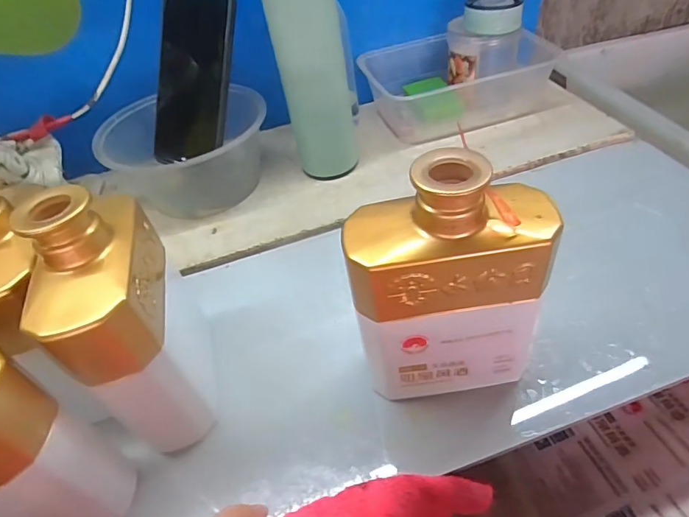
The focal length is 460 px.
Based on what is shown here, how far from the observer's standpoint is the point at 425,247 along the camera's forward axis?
0.223m

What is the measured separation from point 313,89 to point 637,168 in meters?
0.336

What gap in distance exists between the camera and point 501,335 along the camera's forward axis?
0.879 ft

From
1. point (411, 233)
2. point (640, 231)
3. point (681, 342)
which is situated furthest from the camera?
point (640, 231)

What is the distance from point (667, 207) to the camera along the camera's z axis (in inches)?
16.42

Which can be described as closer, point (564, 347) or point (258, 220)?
point (564, 347)

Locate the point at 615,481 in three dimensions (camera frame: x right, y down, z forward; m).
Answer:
(0.221, 0.182, 0.361)

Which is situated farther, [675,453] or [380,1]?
[380,1]

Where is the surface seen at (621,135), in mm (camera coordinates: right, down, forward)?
(305, -134, 484)

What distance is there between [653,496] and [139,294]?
0.405 m

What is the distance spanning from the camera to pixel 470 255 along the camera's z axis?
0.222 meters

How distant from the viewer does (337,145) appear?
0.475 metres

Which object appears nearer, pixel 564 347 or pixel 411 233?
pixel 411 233

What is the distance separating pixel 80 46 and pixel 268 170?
0.216 metres

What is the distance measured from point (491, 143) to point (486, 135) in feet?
0.063

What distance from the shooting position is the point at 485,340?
10.66 inches

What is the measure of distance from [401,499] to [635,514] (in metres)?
0.222

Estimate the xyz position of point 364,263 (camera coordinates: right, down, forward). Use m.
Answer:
(0.010, 0.002, 0.226)

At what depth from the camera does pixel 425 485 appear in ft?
0.873

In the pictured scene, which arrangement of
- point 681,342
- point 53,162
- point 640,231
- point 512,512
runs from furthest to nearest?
1. point 53,162
2. point 640,231
3. point 512,512
4. point 681,342

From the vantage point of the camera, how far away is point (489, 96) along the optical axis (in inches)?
21.74

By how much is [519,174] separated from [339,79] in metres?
0.210

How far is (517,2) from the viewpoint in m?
0.488
